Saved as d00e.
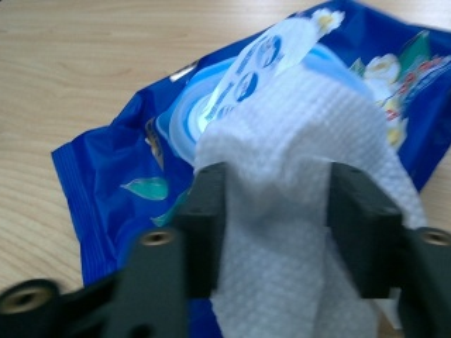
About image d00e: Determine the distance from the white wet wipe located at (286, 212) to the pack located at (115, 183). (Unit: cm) 9.7 cm.
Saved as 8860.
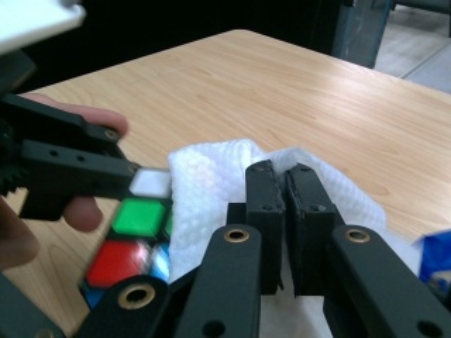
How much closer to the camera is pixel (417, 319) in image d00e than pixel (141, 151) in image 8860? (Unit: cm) 25.7 cm.
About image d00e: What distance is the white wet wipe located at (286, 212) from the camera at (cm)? 9.2 cm.
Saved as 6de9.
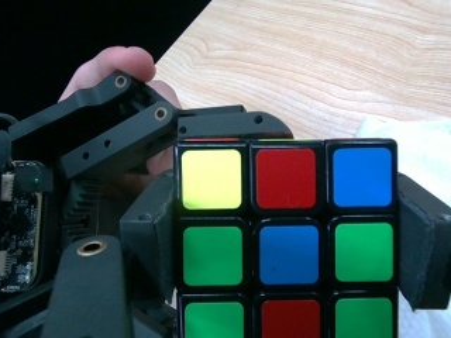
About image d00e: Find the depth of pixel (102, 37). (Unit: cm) 34.7 cm.
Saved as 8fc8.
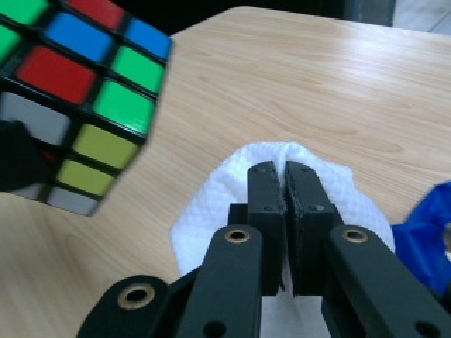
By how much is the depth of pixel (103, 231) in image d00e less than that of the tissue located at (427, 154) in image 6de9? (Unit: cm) 3.9 cm.
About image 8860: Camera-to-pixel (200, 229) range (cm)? 9.3 cm.
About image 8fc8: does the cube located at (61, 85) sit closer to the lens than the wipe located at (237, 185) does Yes.
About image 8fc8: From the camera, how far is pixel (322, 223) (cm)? 7.4 cm.
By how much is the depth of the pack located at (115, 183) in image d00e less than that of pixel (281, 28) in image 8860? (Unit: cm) 114.8 cm.
